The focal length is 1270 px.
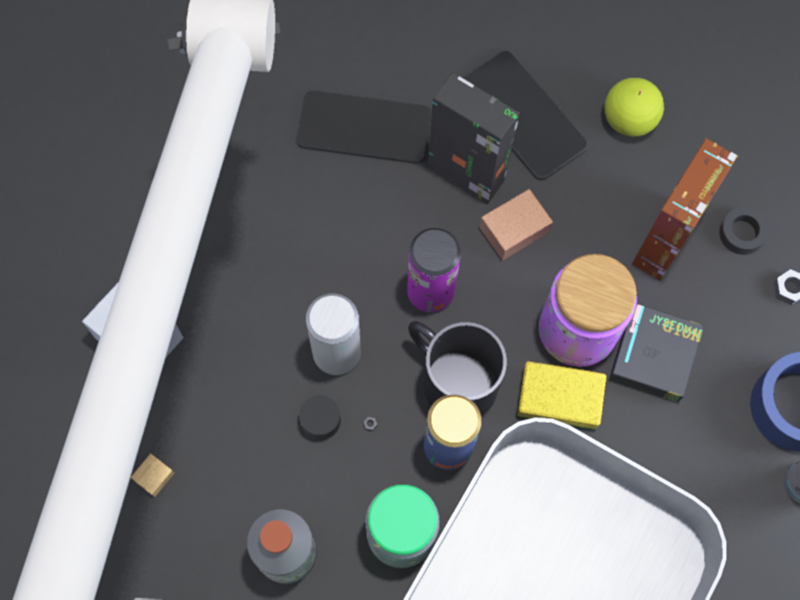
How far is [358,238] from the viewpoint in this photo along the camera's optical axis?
1449 mm

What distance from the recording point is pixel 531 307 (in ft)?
4.68

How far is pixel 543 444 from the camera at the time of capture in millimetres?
1374

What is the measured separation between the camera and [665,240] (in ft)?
4.39

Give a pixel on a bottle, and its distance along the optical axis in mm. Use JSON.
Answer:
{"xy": [282, 546], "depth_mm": 1205}

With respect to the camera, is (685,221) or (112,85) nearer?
(685,221)

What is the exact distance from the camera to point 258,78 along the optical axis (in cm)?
151.1

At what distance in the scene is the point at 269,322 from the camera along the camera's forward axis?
1417 mm

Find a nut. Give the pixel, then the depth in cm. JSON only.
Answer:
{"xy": [782, 290], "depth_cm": 141.7}

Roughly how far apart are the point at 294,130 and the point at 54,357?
0.38 metres

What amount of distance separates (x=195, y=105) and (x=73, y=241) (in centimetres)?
56.0

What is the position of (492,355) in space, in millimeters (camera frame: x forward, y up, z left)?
(1359, -60, -99)

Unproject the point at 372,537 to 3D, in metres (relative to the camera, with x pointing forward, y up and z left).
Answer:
(1.255, -0.235, 0.027)

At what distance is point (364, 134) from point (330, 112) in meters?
0.05

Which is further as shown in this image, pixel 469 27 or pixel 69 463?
pixel 469 27

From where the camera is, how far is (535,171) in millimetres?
1468

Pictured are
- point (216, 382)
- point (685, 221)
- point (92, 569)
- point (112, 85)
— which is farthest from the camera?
point (112, 85)

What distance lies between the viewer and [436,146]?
140.9 cm

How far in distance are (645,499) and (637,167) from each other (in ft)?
1.27
